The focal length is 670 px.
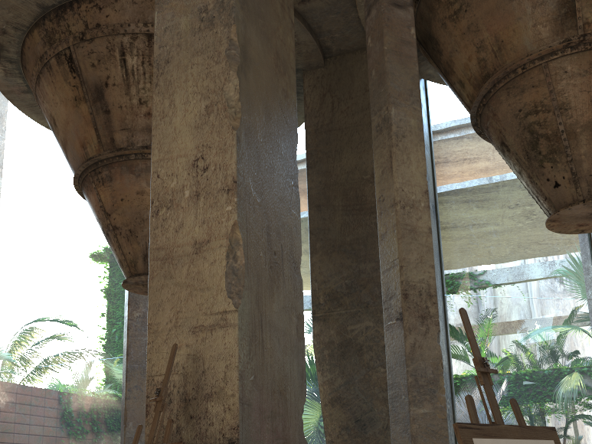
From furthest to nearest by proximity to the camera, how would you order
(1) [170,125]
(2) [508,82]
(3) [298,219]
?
(2) [508,82]
(3) [298,219]
(1) [170,125]

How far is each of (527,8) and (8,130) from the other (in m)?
23.2

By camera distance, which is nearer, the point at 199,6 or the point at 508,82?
the point at 199,6

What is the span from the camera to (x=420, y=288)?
202 inches

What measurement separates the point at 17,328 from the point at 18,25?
55.3 feet

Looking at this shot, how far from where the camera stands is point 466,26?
21.6 ft

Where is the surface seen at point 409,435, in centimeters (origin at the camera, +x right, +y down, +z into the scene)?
(82, 154, 469)

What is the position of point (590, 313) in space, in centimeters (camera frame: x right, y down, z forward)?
(1601, 494, 3605)

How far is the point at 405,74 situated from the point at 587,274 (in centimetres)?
3457

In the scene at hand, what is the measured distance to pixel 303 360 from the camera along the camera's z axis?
4.78 m

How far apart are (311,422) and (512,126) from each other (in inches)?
1199

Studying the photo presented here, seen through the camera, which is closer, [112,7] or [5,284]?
[112,7]

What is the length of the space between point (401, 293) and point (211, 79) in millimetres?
2040

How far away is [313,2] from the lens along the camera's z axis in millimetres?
7789

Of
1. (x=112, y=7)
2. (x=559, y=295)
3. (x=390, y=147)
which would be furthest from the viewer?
(x=559, y=295)

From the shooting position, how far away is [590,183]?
19.8 feet

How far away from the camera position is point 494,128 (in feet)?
22.1

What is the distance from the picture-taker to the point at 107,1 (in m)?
7.42

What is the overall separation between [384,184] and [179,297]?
85.7 inches

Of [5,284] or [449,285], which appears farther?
[449,285]

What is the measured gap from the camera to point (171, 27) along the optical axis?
16.0 ft

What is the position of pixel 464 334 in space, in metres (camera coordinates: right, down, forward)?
(11.81, 7.86, 46.35)

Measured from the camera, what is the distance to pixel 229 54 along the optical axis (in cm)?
463
